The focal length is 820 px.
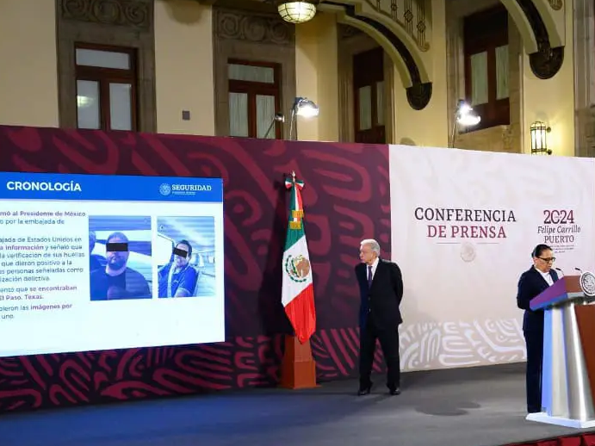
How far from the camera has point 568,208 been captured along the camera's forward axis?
381 inches

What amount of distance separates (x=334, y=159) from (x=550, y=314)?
3120 millimetres

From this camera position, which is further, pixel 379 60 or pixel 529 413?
pixel 379 60

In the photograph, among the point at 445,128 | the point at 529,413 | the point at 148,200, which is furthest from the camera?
the point at 445,128

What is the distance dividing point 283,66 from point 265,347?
737cm

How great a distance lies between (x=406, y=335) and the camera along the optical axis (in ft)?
27.9

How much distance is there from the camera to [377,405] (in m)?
6.67

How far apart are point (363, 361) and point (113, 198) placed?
256 cm

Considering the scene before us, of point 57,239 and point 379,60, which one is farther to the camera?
point 379,60

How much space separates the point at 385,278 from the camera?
6986 millimetres

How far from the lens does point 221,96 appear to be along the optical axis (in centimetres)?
1318

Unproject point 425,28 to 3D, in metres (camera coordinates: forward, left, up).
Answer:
(13.47, -2.10, 3.18)

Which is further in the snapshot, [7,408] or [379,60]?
[379,60]

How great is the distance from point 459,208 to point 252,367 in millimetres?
2893

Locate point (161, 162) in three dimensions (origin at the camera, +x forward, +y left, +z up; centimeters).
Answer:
(722, 120, 54)

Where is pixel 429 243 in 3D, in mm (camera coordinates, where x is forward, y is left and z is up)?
(8671, -1389, -213)

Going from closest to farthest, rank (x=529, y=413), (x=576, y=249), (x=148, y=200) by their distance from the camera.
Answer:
(x=529, y=413) → (x=148, y=200) → (x=576, y=249)

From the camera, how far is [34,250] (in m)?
6.62

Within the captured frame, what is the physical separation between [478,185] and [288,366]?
3.02 meters

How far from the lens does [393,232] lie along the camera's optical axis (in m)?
8.49

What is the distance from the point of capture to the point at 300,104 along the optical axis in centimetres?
972

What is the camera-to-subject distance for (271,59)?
13814 millimetres

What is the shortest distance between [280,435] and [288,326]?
2214 millimetres
